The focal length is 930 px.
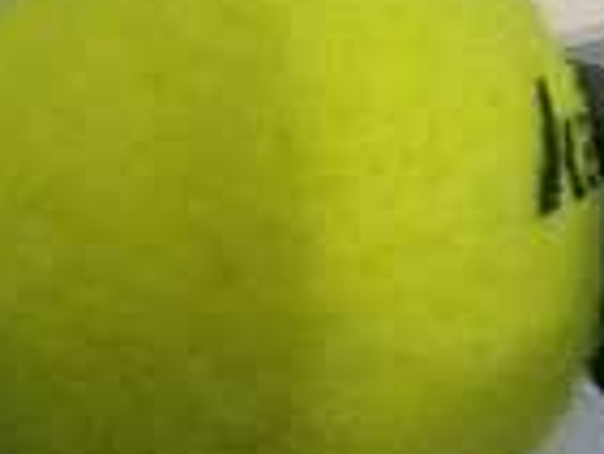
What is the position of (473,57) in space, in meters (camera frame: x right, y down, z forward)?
(0.014, -0.014, 0.079)

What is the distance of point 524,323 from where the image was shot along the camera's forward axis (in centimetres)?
8.3

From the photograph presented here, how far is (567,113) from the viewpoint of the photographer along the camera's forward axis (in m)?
0.087

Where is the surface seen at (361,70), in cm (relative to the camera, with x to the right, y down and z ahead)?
(0.4, -1.2, 7.4)

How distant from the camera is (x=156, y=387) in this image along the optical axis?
7.3 cm

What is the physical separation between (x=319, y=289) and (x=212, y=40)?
2.1 cm

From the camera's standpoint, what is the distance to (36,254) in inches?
2.79

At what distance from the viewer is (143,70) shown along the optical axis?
0.071 m

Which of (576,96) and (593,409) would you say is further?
(593,409)

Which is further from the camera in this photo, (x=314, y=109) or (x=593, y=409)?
(x=593, y=409)

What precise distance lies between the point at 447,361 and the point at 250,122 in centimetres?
2.5

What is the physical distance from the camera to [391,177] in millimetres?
75

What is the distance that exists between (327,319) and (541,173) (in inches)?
0.92

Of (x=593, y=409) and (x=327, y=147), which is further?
(x=593, y=409)

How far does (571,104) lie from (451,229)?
1.9 cm

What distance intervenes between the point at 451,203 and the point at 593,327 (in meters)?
0.024

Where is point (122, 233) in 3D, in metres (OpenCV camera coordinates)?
(-0.014, 0.000, 0.071)

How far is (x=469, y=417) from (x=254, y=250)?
23 mm

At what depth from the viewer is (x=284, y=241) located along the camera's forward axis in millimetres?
73

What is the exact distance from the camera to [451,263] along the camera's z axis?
78 mm

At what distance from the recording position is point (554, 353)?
0.086 meters
